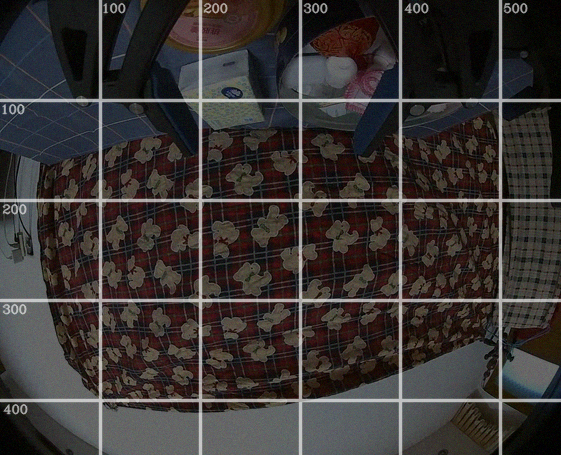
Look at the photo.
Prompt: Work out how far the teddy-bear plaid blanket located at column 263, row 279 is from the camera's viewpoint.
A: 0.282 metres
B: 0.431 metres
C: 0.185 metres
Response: B

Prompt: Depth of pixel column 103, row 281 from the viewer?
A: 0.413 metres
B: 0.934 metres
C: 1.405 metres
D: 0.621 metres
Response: A

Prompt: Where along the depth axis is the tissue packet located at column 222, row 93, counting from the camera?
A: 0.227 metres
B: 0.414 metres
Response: A

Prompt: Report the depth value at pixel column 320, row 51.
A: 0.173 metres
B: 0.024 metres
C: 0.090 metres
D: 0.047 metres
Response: A

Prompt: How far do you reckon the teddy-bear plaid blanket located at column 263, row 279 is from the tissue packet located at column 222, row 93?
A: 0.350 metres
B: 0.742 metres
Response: A

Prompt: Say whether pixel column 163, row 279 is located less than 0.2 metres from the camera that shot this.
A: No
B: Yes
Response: A

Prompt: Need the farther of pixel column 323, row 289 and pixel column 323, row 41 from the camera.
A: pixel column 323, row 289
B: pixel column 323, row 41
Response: A

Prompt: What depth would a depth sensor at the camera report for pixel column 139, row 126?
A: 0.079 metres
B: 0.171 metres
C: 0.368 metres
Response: C

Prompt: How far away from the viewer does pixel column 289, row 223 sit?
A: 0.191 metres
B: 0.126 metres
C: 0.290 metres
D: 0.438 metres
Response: D

